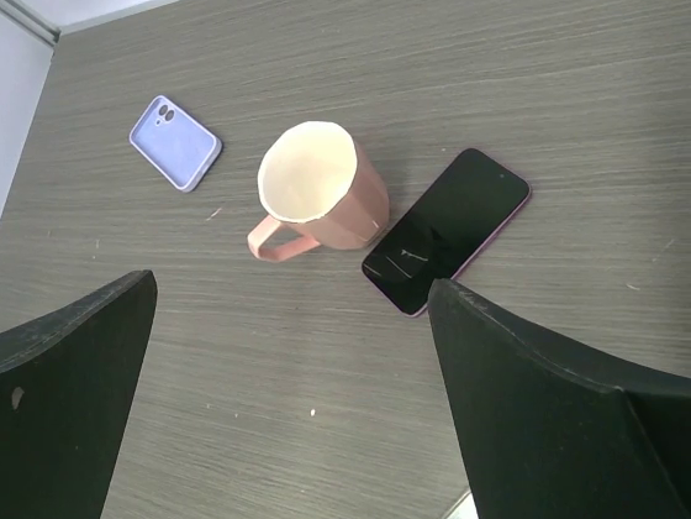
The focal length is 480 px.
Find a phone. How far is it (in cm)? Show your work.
Position in the image: (475, 195)
Edge pixels: (384, 294), (503, 167)
Apparent span = sqrt((503 - 384)^2 + (294 - 167)^2) = 174 px
Real span ≈ 14.3 cm
Distance from the camera = focal length * real span / apparent span = 480 * 14.3 / 174 = 39.4 cm
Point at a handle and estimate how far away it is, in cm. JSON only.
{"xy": [269, 226], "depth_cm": 37.5}
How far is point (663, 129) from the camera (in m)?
0.356
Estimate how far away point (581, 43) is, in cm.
40.3
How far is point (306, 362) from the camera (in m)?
0.435
